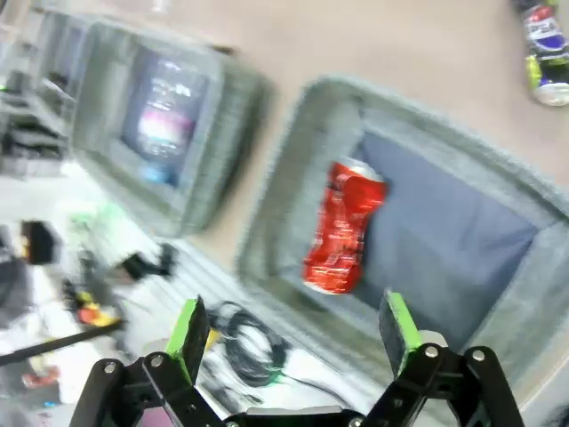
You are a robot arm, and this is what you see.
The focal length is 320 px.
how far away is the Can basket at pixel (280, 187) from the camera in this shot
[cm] 30.9 cm
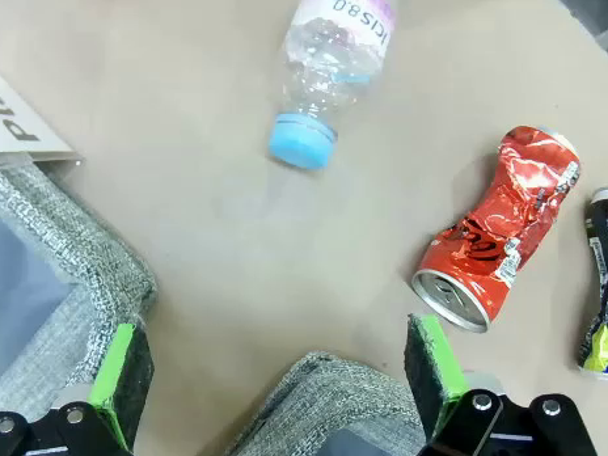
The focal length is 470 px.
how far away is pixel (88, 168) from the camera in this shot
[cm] 23.8 cm
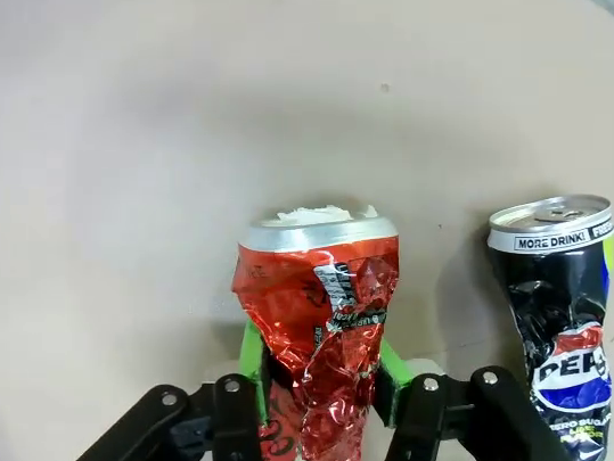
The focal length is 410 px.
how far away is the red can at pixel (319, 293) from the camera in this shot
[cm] 11.7 cm
